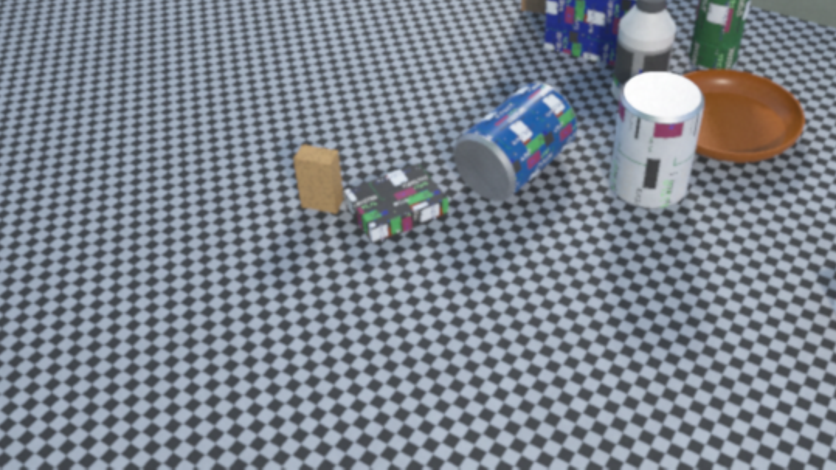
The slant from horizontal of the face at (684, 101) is 0 degrees.
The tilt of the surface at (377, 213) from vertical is 90 degrees.
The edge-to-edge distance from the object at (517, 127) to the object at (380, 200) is 0.027 m.
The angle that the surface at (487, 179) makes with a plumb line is 0 degrees.
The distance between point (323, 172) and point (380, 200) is 0.060 m.
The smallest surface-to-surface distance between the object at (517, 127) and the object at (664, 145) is 0.041 m.
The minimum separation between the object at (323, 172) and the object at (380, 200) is 0.005 m.
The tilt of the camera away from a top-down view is 45 degrees.
